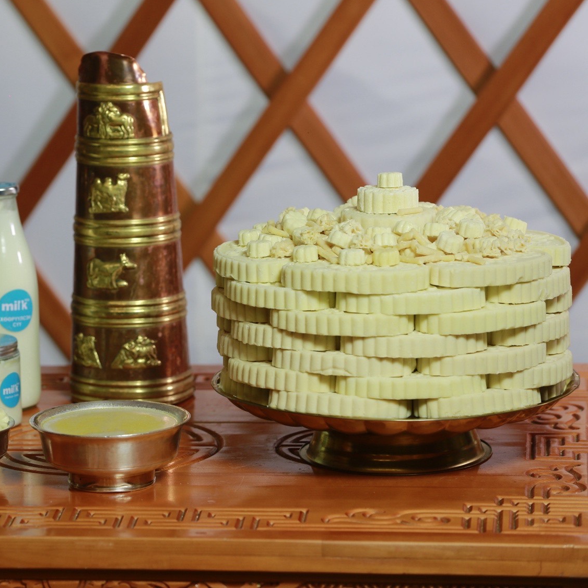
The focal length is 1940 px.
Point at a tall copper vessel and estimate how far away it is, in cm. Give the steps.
Pixel: (127, 242)
Edge pixels: (118, 55), (135, 396)
Size in pixels = √((135 - 118)² + (396 - 55)²) = 341 px
Physical size ≈ 41.4 cm
Distance from the camera = focal length × physical size / size in pixels = 1940 × 41.4 / 341 = 235.5 cm
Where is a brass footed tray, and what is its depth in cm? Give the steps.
Pixel: (395, 437)
Edge pixels: (218, 391), (576, 386)
Size in pixels = √((576 - 218)² + (391 - 386)²) = 358 px
Physical size ≈ 38.6 cm
Distance from the camera = focal length × physical size / size in pixels = 1940 × 38.6 / 358 = 209.2 cm
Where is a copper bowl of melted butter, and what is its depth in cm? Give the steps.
Pixel: (110, 443)
Edge pixels: (43, 444), (178, 438)
Size in pixels = √((178 - 43)² + (444 - 438)²) = 135 px
Physical size ≈ 14.3 cm
Distance from the camera = focal length × physical size / size in pixels = 1940 × 14.3 / 135 = 205.5 cm
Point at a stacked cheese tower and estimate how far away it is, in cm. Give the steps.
Pixel: (392, 308)
Edge pixels: (215, 308), (567, 314)
Size in pixels = √((567 - 215)² + (314 - 308)²) = 352 px
Physical size ≈ 36.9 cm
Distance from the camera = focal length × physical size / size in pixels = 1940 × 36.9 / 352 = 203.4 cm
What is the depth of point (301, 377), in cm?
203.2
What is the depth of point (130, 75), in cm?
233.8
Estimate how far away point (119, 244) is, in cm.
235.1
